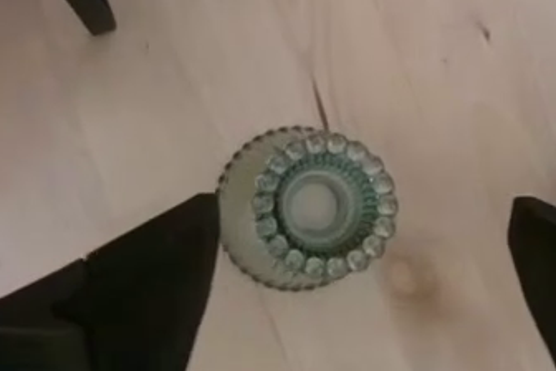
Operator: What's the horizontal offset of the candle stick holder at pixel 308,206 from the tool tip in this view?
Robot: 1.1 centimetres to the left
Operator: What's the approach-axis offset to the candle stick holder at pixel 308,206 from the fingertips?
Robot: around 3.5 centimetres
